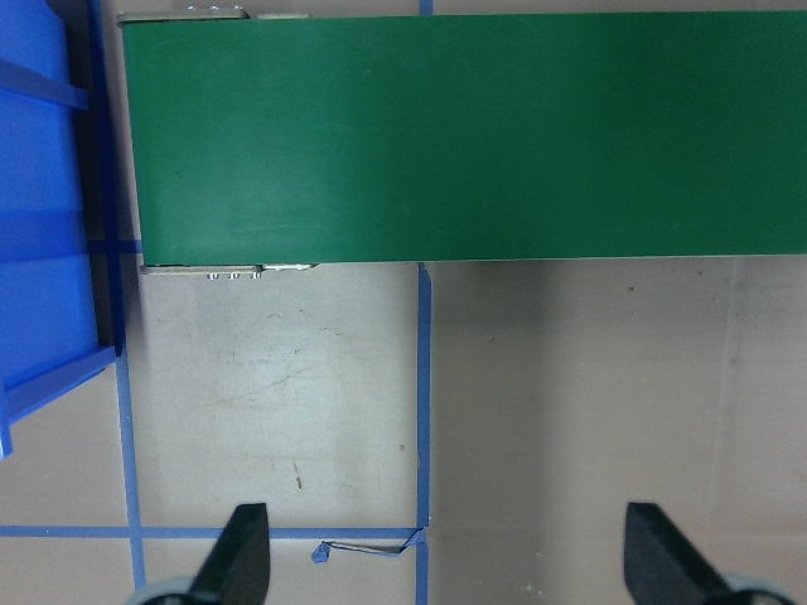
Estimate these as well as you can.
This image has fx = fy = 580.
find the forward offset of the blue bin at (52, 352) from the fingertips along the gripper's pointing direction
About 23.1 centimetres.
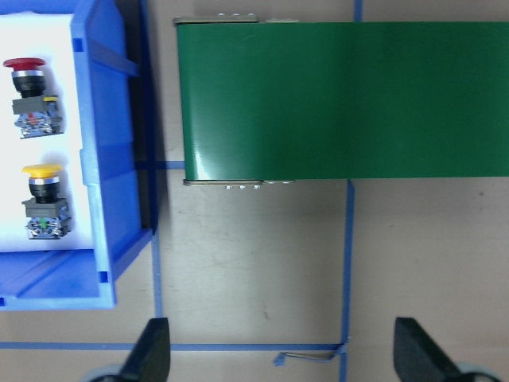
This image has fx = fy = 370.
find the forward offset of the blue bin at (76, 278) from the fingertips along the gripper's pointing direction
About 18.9 centimetres.
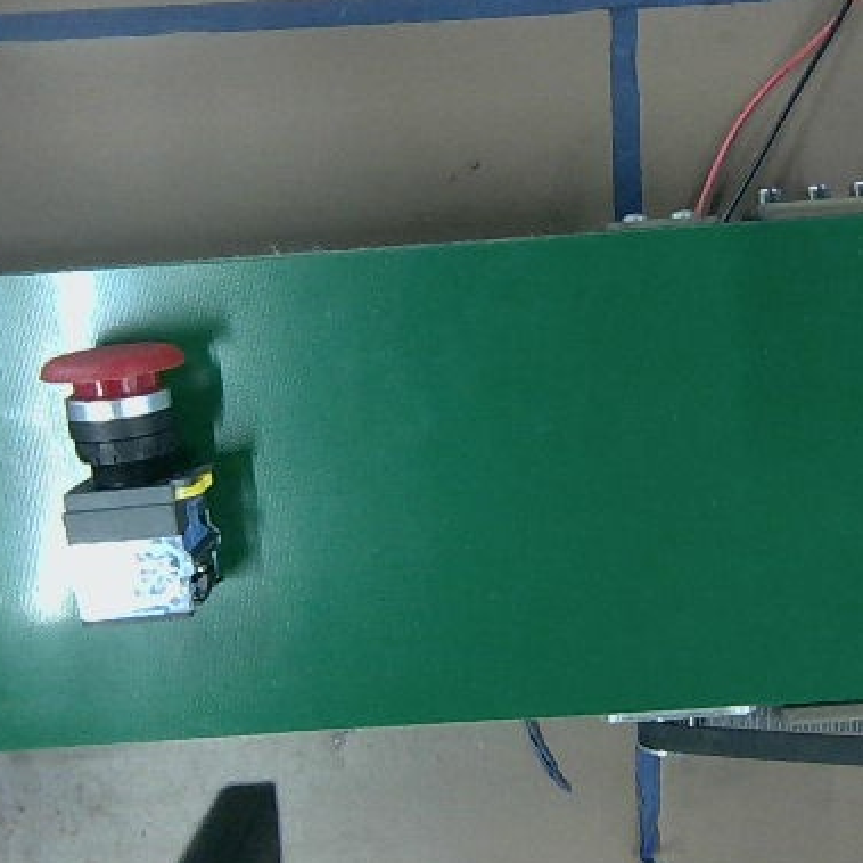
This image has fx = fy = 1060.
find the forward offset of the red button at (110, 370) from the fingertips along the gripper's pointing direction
About 15.3 centimetres.
